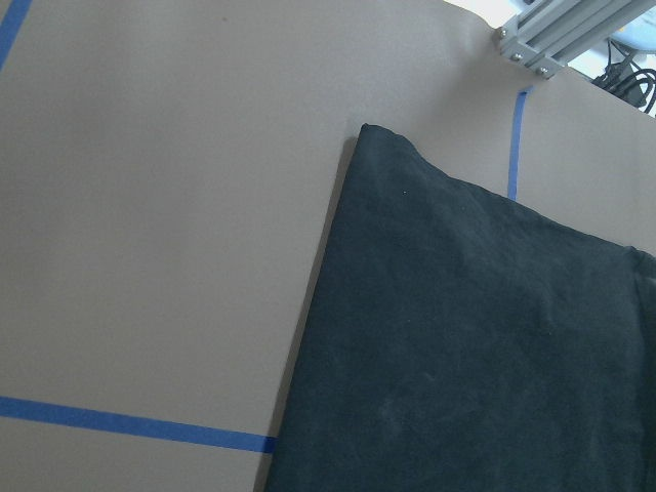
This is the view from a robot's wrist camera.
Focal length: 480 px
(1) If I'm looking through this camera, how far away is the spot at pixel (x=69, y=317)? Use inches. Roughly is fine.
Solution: 11
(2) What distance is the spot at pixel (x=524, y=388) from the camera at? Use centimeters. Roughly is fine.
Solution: 38
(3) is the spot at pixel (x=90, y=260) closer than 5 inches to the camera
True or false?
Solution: False.
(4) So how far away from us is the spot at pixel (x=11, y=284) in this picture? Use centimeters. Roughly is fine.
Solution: 26
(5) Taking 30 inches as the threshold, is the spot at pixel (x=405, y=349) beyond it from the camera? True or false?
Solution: False.
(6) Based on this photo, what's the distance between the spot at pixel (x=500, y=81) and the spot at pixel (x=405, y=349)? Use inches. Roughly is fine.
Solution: 11
